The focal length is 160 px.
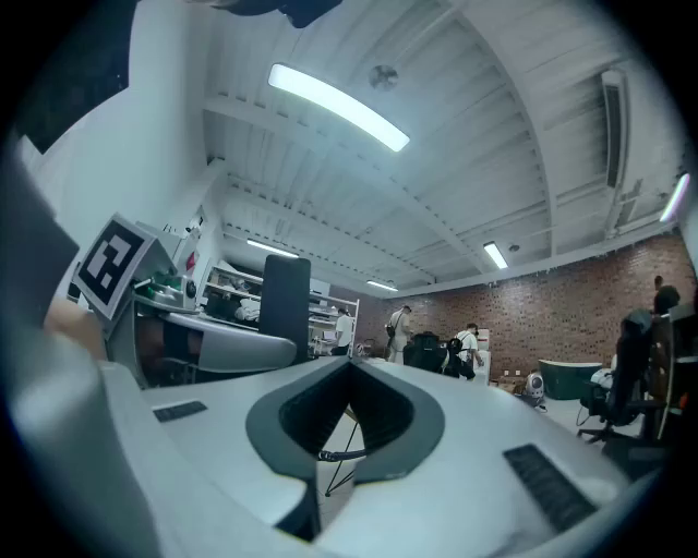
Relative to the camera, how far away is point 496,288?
9.740 feet

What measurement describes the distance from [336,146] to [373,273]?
12.569 ft

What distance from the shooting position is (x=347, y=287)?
16.934 feet

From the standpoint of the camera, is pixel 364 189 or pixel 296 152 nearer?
pixel 296 152

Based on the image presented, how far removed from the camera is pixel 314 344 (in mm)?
3816

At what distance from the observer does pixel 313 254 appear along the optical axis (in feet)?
14.425

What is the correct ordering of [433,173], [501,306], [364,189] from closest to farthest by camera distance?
[433,173], [364,189], [501,306]

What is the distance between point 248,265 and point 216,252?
139.0 cm

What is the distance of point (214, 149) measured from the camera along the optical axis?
153.5 centimetres

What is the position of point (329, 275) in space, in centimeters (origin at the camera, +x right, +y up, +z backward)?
(-55.9, 1.1, -493.2)

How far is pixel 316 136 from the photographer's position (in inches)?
53.69

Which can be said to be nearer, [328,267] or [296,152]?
[296,152]

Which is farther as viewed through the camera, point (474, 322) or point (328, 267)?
point (328, 267)

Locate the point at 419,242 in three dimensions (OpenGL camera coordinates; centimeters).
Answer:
(139.0, 65.0, -306.4)

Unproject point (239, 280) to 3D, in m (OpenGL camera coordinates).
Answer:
(-2.806, -0.131, -3.804)

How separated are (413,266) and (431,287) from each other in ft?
3.535

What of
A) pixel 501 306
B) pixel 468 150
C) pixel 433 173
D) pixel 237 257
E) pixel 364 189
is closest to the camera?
pixel 468 150

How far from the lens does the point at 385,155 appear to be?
155.2 cm

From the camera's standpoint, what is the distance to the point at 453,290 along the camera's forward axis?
396.2 cm

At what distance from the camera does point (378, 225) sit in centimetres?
277.8

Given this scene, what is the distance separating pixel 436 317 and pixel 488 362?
1.870 m

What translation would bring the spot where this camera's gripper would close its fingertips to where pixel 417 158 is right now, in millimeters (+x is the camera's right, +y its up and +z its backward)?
(756, 1332, -1399)

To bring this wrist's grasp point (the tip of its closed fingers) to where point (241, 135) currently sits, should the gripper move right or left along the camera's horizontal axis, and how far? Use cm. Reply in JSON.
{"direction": "left", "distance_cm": 126.3}

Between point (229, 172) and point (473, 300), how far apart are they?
215.22 inches

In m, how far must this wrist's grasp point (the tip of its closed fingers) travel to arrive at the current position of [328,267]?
4.607

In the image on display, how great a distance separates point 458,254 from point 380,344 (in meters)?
3.689

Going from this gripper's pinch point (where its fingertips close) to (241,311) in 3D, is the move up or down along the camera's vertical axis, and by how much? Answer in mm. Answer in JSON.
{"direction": "down", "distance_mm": 318}
